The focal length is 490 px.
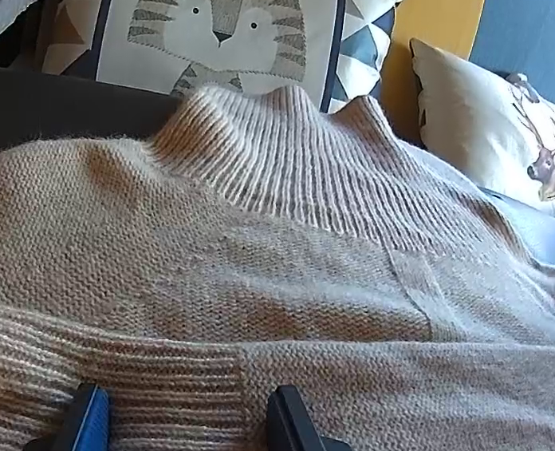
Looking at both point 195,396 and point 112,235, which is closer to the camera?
point 195,396

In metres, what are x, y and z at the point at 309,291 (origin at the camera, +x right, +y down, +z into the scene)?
(0.011, 0.022, 0.166)

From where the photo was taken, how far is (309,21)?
66.4cm

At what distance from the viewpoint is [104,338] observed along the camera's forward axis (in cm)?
12.0

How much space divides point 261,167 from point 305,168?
0.025m

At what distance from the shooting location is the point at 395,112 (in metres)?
0.815

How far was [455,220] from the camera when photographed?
25.8 cm

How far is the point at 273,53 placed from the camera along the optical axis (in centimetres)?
65.6

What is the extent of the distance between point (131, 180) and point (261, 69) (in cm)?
51.3

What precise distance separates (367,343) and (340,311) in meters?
0.016

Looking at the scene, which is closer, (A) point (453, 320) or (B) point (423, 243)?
(A) point (453, 320)

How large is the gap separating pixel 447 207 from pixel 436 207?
1.2 cm

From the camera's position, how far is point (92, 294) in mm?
137

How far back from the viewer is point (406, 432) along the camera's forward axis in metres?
0.128

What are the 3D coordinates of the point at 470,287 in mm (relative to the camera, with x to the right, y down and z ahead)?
(89, 26, 210)

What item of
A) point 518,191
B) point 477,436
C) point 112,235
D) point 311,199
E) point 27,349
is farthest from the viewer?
point 518,191

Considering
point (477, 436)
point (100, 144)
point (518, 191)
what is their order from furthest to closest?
1. point (518, 191)
2. point (100, 144)
3. point (477, 436)

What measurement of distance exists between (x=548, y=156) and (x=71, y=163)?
2.867ft

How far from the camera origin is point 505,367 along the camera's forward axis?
16.3 cm

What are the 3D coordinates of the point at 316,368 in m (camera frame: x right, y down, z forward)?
(0.012, 0.040, 0.135)

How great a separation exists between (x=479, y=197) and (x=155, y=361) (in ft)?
0.762

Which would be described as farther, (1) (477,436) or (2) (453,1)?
(2) (453,1)

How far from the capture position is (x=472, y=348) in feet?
0.541
